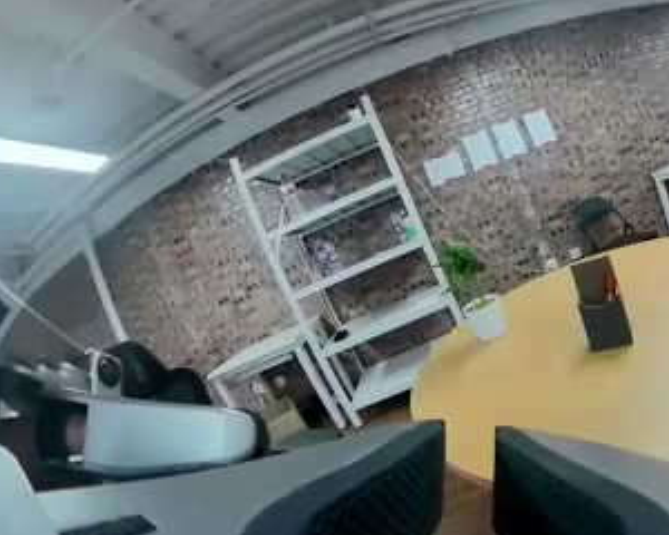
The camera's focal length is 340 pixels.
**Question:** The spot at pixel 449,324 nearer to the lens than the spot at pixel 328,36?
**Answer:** no

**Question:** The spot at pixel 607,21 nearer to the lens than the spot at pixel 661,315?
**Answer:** no

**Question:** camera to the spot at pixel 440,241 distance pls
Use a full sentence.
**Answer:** Judging by eye, the spot at pixel 440,241 is 248 centimetres from the camera.

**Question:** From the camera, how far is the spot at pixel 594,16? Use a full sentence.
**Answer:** From where the picture was taken, the spot at pixel 594,16 is about 190 centimetres away.

